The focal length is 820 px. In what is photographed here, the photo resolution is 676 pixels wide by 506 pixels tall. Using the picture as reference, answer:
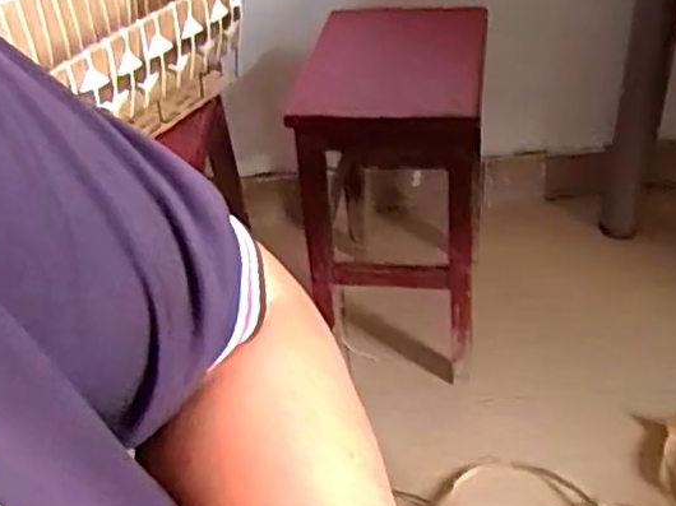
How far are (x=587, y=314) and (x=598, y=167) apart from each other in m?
0.319

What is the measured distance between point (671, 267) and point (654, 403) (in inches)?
12.17

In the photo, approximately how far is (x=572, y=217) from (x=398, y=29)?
54.5cm

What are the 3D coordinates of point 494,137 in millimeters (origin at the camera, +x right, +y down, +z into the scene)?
(298, -221, 1577)

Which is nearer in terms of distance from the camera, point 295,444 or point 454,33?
point 295,444

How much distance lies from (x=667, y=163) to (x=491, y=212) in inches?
12.66

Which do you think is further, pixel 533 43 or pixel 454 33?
pixel 533 43

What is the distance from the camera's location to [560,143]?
1548mm

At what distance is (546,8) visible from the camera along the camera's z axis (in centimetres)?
133.5

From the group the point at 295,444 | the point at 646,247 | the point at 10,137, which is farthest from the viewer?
the point at 646,247

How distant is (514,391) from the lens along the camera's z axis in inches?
50.77

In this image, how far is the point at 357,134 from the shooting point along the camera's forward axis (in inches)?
39.98

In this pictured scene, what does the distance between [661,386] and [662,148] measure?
0.474 meters

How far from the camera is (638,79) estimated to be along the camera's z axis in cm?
138.5

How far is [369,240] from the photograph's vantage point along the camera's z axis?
5.433 ft

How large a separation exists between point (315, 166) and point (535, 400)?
0.523 metres

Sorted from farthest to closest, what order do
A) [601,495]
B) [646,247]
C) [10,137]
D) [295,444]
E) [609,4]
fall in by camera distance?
[646,247] → [609,4] → [601,495] → [295,444] → [10,137]

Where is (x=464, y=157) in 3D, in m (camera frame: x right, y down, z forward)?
(0.157, -0.118, 1.019)

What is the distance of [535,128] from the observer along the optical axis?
5.044 ft

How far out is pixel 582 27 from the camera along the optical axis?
4.411 feet

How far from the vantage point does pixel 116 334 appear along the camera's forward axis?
25.6 centimetres

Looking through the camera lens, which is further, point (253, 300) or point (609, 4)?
point (609, 4)

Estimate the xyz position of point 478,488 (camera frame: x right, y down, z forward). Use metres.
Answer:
(0.193, 0.323, 1.120)
